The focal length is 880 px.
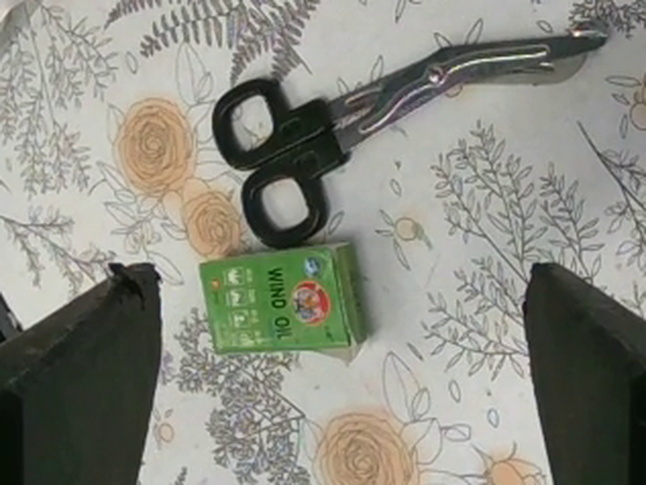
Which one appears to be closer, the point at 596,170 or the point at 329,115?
the point at 596,170

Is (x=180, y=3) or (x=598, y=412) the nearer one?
(x=598, y=412)

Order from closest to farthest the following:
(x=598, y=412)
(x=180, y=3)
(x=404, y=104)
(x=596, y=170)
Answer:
(x=598, y=412) < (x=596, y=170) < (x=404, y=104) < (x=180, y=3)

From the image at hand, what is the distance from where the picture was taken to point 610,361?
10.3cm

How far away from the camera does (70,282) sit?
0.386m

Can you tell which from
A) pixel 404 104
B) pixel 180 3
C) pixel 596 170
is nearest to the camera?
pixel 596 170

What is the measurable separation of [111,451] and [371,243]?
0.651ft

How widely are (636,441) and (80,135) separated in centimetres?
31.7

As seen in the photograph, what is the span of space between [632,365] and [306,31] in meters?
0.238

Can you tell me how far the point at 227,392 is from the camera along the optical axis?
352 mm

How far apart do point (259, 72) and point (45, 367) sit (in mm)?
240

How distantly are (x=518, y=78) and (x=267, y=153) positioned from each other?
96mm

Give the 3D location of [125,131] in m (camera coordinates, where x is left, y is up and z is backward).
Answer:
(0.081, 0.046, -0.361)

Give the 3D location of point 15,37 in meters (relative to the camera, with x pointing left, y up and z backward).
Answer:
(0.135, 0.090, -0.385)

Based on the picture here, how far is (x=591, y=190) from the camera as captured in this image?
27.2 cm

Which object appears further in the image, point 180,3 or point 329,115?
point 180,3

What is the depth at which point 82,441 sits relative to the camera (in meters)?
0.109

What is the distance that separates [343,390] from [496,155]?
104 mm

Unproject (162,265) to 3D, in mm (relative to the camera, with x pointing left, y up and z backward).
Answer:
(65, -9, -360)

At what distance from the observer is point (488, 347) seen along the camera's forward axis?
297 mm

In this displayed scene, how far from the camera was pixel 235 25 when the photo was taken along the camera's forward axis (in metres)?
0.328

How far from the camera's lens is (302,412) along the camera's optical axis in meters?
0.336

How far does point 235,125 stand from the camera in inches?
13.13
